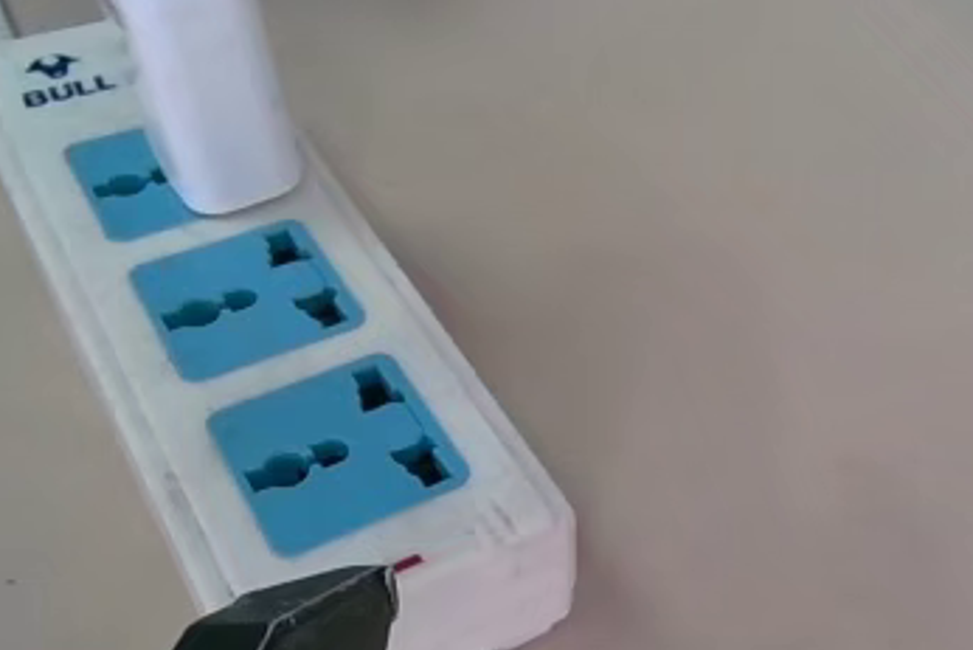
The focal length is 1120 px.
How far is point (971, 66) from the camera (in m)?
0.325
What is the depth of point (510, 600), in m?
0.179
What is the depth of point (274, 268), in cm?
19.9
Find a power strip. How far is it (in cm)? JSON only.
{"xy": [307, 431], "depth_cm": 17.7}
